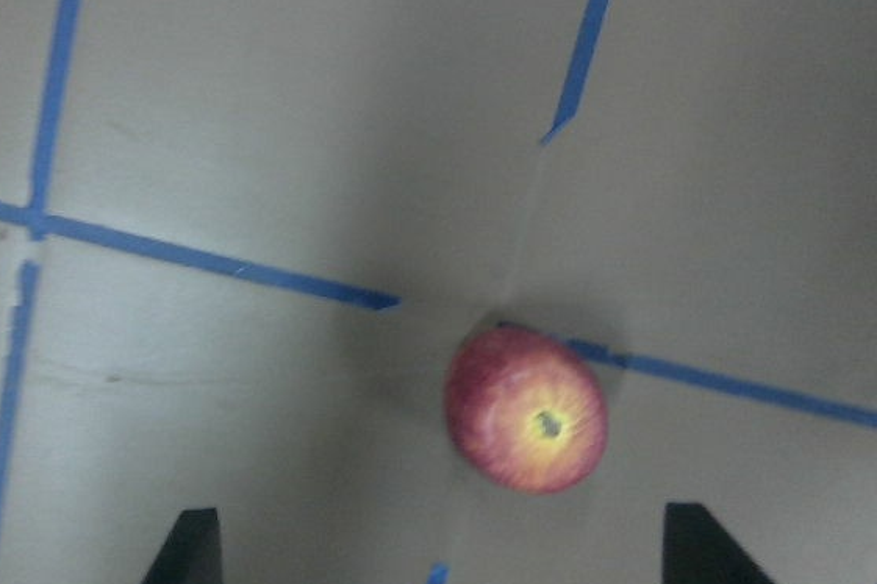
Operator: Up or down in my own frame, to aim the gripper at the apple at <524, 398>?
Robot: down
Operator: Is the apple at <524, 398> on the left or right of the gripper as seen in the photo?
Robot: right
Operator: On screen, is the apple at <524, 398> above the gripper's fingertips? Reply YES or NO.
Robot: YES
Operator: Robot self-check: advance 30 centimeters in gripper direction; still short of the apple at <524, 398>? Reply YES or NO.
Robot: NO
